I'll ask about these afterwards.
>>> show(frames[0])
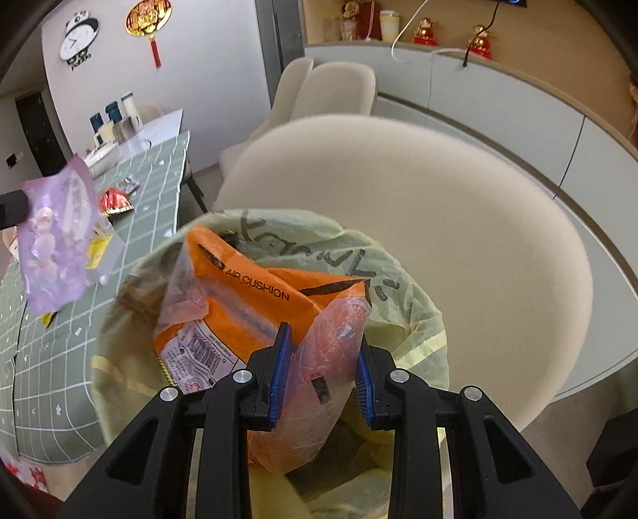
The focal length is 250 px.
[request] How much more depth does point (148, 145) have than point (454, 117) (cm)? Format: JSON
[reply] {"result_cm": 8.9}
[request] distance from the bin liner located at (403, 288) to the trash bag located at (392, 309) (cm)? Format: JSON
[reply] {"result_cm": 1.6}
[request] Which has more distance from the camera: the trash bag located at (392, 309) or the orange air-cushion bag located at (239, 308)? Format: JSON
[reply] {"result": "trash bag"}
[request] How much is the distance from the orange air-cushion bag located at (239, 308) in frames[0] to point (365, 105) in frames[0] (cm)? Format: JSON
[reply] {"result_cm": 60.1}
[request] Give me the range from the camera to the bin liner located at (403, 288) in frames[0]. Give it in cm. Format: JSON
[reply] {"result_cm": 15.8}
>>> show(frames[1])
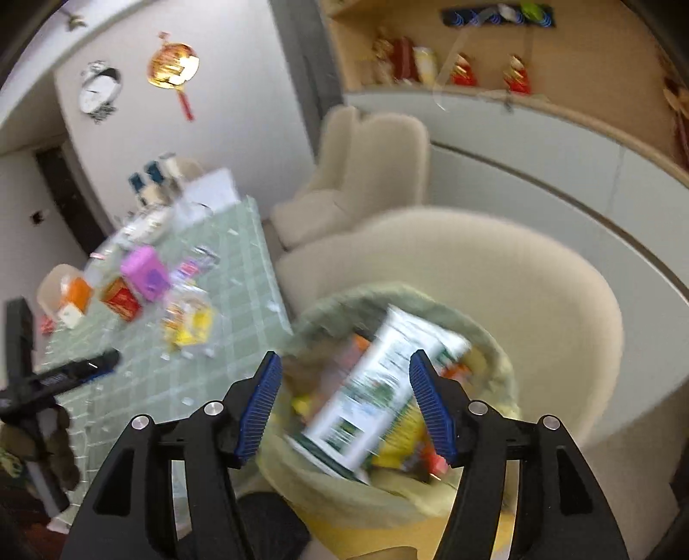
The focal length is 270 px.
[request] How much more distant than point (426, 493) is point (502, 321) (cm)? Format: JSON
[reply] {"result_cm": 9.8}
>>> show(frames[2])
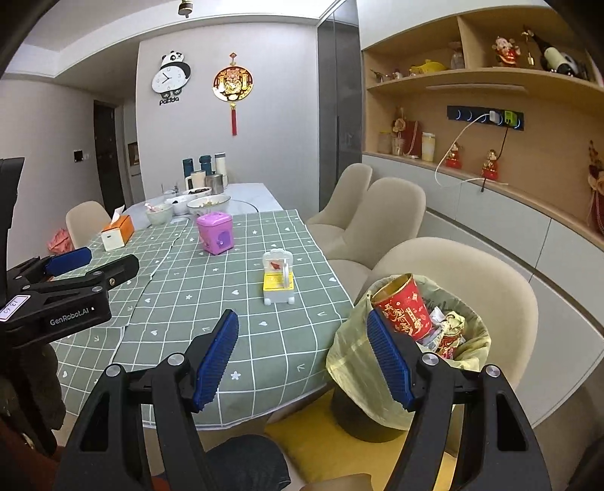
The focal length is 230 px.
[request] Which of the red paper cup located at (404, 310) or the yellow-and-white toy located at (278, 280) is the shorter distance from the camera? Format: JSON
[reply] {"result": "red paper cup"}
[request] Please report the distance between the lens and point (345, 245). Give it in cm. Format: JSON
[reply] {"result_cm": 120.7}
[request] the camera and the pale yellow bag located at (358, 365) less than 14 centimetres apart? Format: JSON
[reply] {"result": false}
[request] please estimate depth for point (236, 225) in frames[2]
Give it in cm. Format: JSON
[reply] {"result_cm": 75.1}
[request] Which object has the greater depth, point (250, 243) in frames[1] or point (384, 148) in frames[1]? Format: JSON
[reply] {"result": "point (384, 148) in frames[1]"}
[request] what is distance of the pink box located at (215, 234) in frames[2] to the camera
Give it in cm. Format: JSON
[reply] {"result_cm": 54.4}
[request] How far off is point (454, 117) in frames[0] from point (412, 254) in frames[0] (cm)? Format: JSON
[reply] {"result_cm": 56.1}
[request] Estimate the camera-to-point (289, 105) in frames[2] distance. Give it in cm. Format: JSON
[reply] {"result_cm": 190.9}
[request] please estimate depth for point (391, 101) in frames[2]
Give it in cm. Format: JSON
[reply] {"result_cm": 127.3}
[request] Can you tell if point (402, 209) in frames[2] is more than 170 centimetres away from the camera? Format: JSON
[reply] {"result": false}
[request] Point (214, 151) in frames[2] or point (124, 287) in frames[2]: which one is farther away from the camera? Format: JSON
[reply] {"result": "point (214, 151) in frames[2]"}
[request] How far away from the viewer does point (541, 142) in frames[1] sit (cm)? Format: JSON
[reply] {"result_cm": 42.0}
